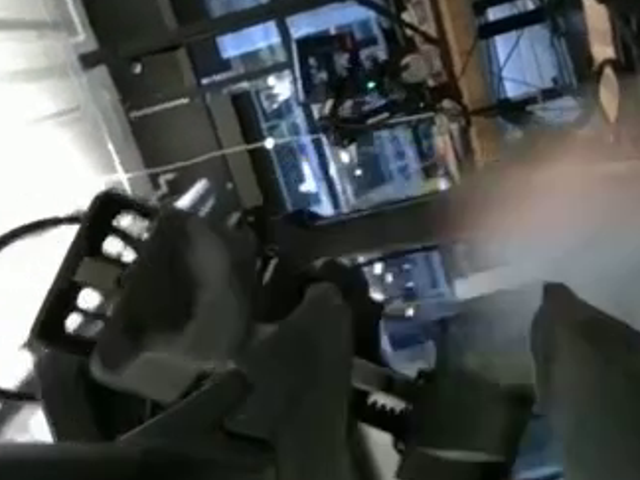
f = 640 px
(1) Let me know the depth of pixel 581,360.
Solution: Roughly 8.0 cm from the viewpoint.
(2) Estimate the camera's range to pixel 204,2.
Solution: 384.9 cm.
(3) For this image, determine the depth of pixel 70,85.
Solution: Around 414.2 cm.
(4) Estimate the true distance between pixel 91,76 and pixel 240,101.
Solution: They're about 99.8 cm apart.
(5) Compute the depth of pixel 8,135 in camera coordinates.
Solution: Maybe 354.9 cm.
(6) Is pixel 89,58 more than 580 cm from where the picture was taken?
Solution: no
